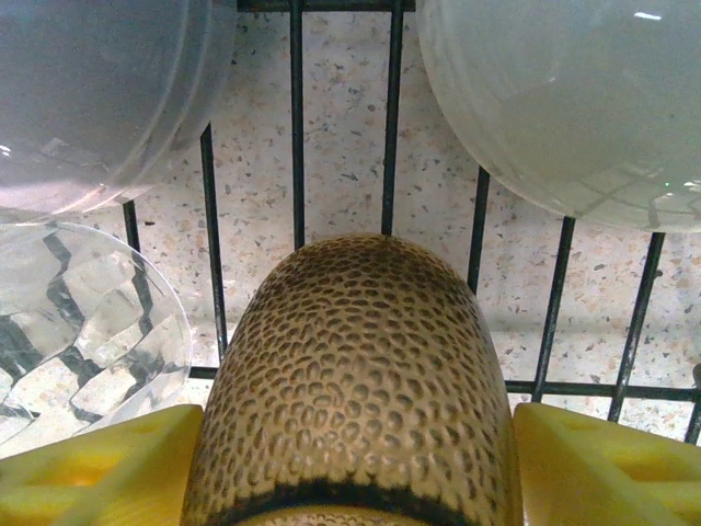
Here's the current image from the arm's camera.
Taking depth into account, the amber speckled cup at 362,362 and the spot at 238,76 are 10.6 centimetres apart.
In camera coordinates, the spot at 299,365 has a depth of 7.6 centimetres.
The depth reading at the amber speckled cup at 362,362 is 7.4 centimetres.
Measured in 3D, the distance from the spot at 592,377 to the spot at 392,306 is 11.6 centimetres.
